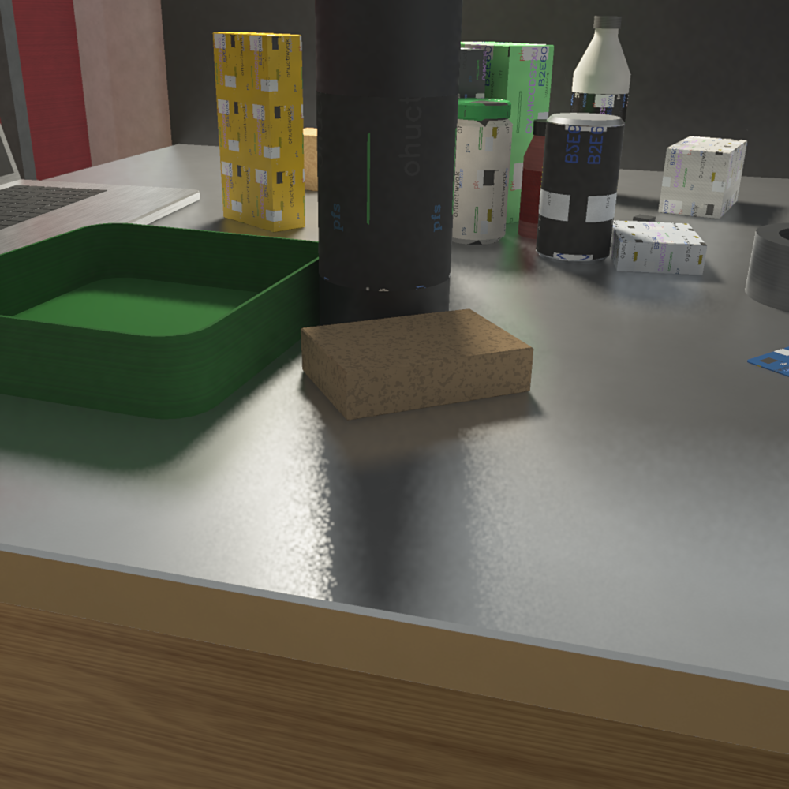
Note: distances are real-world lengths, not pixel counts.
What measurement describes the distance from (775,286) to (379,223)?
0.323 metres

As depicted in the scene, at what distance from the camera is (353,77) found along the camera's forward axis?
50.5cm

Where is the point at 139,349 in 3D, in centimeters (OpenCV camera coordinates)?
(-13.1, -2.3, 45.1)

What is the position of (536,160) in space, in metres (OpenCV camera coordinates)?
(0.135, -0.222, 0.834)

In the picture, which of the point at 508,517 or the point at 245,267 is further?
the point at 245,267

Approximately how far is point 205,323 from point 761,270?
16.49 inches

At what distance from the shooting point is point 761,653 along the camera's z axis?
30.1 centimetres

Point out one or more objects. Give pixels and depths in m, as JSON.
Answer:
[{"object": "box", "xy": [657, 248], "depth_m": 0.743}]

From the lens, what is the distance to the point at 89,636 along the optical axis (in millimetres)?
1420

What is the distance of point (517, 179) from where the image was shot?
91.1 centimetres

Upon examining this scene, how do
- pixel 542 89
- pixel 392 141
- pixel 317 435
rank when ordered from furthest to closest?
pixel 542 89
pixel 392 141
pixel 317 435

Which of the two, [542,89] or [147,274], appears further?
[542,89]

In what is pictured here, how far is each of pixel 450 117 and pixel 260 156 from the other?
363 millimetres

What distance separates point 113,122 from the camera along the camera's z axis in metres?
4.408

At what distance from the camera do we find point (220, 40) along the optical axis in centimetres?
84.8

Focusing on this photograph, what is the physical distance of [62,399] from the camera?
0.479 m

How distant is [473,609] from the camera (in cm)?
32.1

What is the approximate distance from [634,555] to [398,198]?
0.268m
